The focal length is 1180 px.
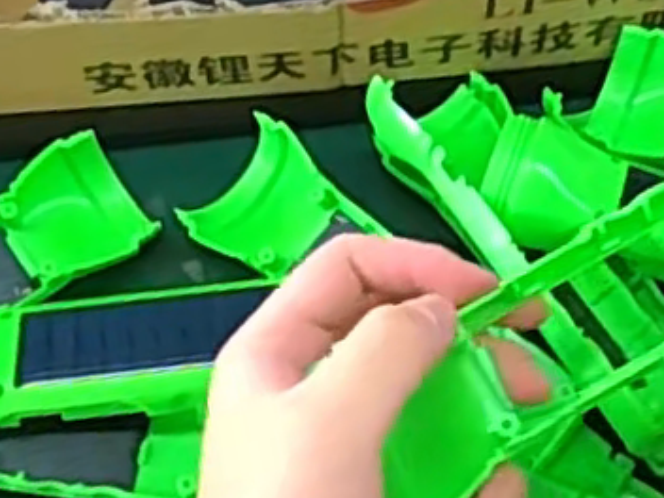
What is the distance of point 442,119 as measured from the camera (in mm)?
460

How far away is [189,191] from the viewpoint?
469mm

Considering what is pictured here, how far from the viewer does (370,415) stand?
0.965 feet

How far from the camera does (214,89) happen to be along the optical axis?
447 millimetres

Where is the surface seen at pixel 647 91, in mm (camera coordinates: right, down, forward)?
(124, -62, 456)

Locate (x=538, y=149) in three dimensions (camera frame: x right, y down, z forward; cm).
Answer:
(7.3, -3.5, 41.1)

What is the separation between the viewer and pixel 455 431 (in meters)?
0.33

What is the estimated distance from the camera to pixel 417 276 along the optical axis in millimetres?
327

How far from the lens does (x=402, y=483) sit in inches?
12.74

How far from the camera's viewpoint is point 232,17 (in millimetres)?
416

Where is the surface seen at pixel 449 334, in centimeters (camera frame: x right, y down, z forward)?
(3.1, 2.2, 31.1)

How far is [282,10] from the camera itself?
0.41 metres
